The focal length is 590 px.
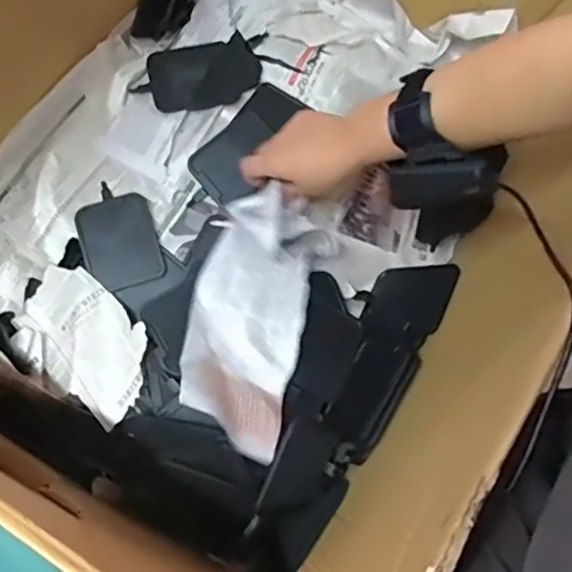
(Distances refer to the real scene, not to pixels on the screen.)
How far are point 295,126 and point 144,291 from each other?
0.23 metres

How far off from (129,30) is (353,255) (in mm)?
355

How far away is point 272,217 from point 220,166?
0.11m

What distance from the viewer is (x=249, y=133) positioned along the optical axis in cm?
65.7

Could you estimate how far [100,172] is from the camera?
634 mm

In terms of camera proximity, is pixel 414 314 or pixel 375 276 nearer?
pixel 414 314

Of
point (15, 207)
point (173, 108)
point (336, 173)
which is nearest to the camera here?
point (336, 173)

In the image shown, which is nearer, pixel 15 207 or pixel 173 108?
pixel 15 207

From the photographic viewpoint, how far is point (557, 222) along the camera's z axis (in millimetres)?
476

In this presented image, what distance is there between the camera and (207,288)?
1.967ft

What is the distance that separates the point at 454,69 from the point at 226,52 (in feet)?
1.09

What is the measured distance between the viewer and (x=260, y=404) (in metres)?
0.56

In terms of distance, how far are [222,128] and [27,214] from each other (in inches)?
9.42

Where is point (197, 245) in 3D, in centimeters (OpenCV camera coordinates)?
(-10.1, -4.6, 63.6)

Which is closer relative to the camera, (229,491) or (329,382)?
(229,491)

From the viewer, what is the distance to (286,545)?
0.53 metres

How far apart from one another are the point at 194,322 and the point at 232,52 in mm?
330

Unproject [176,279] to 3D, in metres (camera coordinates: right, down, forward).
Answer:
(-0.121, -0.008, 0.617)

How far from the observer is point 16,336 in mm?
581

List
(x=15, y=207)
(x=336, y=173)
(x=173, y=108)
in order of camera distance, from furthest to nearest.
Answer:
1. (x=173, y=108)
2. (x=15, y=207)
3. (x=336, y=173)

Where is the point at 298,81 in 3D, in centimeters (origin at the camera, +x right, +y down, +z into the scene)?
(1.0, -24.7, 70.0)

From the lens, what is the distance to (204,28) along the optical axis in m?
0.68

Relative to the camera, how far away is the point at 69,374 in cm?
55.9
